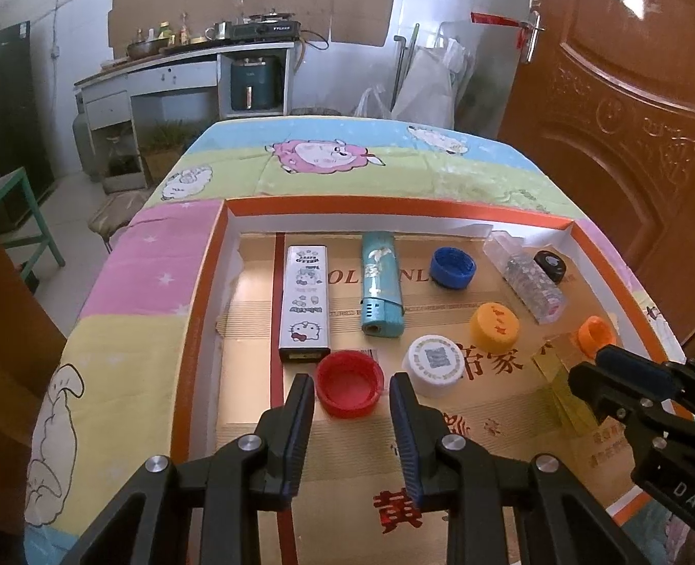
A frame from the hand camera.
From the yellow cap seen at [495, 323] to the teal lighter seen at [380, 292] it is 6.7 cm.
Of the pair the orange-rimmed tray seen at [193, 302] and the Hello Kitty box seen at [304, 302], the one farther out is the Hello Kitty box.
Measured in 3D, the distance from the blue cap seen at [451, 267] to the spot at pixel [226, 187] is 21.0 cm.
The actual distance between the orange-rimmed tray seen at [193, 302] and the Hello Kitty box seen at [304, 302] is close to 5.7 cm.
